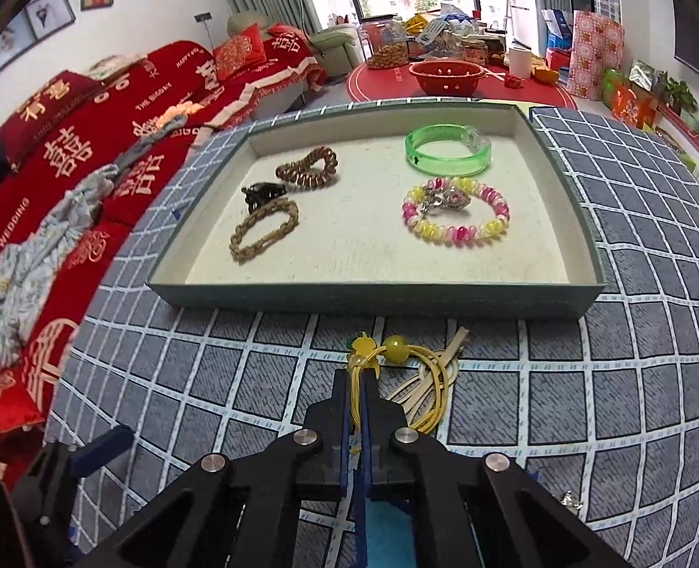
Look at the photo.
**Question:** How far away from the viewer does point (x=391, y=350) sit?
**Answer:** 0.136 m

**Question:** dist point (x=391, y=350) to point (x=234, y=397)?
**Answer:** 0.095 m

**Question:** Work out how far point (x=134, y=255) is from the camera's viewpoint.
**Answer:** 0.287 m

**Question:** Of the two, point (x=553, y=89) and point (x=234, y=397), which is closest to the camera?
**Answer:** point (x=234, y=397)

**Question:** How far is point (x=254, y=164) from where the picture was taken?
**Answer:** 0.307 m

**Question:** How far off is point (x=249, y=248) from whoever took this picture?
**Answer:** 0.208 m

